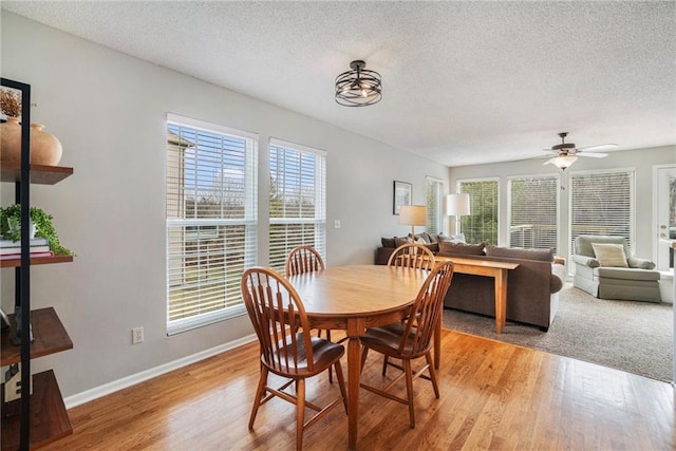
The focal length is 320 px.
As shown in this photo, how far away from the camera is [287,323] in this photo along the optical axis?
1.71m

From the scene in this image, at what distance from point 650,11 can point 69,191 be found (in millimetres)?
3579

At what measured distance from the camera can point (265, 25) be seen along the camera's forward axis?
1911 millimetres

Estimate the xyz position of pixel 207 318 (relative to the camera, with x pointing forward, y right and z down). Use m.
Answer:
(2.77, -1.14, 0.81)

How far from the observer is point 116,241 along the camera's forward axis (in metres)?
2.23

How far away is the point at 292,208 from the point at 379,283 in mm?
1616

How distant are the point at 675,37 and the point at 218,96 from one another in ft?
10.8

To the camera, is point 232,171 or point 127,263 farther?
point 232,171

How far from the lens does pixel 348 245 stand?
426cm

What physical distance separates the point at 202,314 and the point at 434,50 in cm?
277

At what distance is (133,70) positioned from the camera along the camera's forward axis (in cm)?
230

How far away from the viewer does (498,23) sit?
187 centimetres

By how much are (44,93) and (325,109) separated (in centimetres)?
228

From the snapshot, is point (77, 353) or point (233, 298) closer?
point (77, 353)

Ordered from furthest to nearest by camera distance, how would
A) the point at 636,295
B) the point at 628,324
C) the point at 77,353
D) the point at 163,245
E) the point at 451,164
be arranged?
the point at 451,164, the point at 636,295, the point at 628,324, the point at 163,245, the point at 77,353

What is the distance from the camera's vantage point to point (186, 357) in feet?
8.54

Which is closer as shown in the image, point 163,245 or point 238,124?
point 163,245

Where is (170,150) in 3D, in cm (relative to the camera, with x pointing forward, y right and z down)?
(254, -134, -60)

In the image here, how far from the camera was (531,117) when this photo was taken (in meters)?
3.62

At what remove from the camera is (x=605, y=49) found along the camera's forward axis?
215 cm

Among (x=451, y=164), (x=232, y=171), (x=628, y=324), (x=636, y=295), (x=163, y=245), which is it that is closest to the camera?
(x=163, y=245)

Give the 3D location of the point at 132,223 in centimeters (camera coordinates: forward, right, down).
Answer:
(230, -149, -2)

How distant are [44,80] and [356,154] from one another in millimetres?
3228
